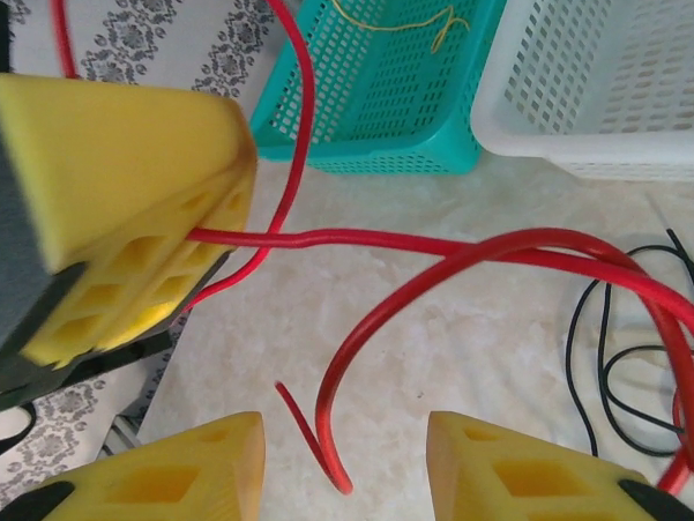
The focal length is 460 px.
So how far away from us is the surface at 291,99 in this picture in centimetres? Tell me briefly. Somewhere near 51.3 cm.
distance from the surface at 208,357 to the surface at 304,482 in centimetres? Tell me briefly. Looks like 22.3 cm.
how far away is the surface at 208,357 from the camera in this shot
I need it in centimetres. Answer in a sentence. It's 56.3 cm away.
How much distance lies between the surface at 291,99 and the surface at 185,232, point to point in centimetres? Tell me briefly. Somewhere around 45.9 cm.
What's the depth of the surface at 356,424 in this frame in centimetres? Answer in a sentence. The depth is 39.3 cm.
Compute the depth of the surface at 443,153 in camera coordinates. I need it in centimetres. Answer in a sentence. I'd say 35.5 cm.
